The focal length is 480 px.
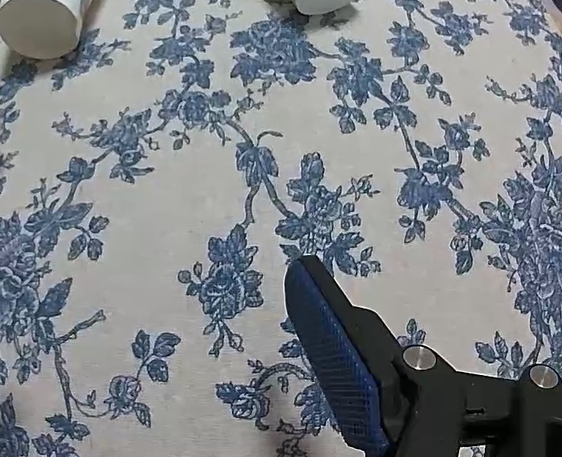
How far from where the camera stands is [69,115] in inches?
8.48

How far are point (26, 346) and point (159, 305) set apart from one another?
5.2 cm

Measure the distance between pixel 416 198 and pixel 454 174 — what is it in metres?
0.024

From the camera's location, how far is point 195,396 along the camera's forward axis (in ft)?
0.490

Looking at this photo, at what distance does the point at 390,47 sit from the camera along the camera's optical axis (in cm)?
24.4

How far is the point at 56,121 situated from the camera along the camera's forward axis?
213 mm

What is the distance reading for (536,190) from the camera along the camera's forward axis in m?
0.193

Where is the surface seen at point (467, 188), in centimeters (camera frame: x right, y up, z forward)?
(8.1, 1.3, 19.4)

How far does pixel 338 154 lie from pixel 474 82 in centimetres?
9.3

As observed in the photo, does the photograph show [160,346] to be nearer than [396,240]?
Yes

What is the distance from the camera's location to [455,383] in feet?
0.272

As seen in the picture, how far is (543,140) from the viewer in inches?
8.21

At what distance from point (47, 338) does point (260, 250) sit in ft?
0.278

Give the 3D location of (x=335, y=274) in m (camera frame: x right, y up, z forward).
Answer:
(0.020, -0.017, 0.175)

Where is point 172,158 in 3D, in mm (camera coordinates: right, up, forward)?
(-47, 30, 202)

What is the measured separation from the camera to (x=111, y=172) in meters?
0.197

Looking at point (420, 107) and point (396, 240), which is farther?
point (420, 107)

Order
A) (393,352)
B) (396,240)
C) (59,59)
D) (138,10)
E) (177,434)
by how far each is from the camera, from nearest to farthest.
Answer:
(393,352)
(177,434)
(396,240)
(59,59)
(138,10)

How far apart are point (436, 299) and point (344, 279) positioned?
0.036 meters

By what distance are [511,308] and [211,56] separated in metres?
0.191

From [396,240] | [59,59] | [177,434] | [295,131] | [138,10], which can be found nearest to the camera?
[177,434]

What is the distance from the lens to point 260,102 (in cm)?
22.0

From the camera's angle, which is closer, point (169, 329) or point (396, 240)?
point (169, 329)
